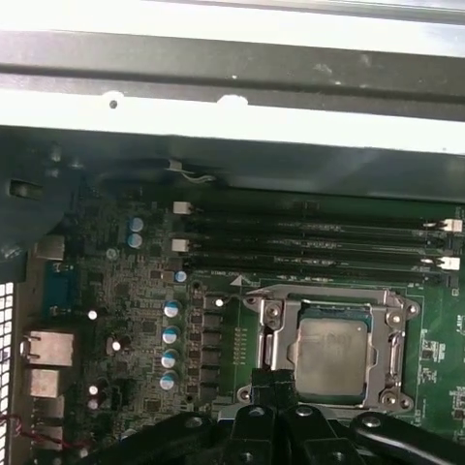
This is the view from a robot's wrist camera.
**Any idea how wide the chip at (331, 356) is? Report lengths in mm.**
39 mm

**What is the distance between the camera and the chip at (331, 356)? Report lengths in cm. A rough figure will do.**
22 cm

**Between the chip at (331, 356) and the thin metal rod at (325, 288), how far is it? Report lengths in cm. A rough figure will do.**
4 cm

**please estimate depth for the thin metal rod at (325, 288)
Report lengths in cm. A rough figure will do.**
22 cm

